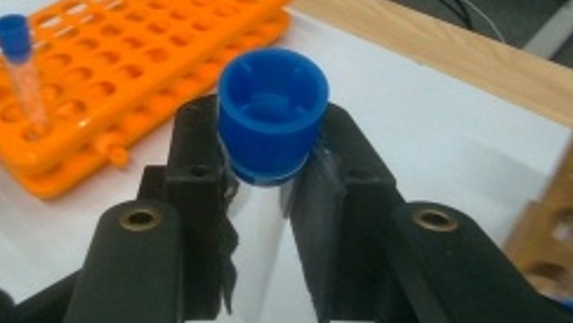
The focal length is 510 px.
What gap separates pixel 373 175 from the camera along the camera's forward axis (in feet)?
0.250

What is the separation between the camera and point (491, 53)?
0.449m

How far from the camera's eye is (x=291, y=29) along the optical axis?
42.2 cm

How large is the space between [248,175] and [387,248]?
2.3 centimetres

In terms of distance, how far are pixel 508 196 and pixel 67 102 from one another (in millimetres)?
261

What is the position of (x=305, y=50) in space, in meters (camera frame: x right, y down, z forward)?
(0.014, -0.087, 0.404)

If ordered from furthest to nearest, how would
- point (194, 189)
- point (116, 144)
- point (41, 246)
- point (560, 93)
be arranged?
1. point (560, 93)
2. point (116, 144)
3. point (41, 246)
4. point (194, 189)

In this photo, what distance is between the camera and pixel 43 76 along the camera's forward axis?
0.292m

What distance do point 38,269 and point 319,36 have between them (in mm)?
273

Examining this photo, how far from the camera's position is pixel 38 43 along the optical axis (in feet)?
1.042

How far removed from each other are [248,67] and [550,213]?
0.166m

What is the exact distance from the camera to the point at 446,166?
33.3cm

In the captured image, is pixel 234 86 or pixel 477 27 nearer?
pixel 234 86

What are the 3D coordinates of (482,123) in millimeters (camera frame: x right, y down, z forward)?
(127, -26, 360)

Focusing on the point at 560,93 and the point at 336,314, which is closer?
the point at 336,314

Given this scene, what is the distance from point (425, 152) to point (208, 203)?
284 mm

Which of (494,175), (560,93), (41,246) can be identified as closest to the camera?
(41,246)

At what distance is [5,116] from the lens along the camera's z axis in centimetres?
27.3

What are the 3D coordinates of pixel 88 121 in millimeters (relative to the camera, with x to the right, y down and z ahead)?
(-110, -22, 272)

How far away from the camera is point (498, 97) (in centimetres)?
38.0

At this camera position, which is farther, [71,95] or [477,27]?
[477,27]

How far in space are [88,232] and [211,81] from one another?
13.0 centimetres

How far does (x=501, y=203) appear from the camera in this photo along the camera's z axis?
317mm
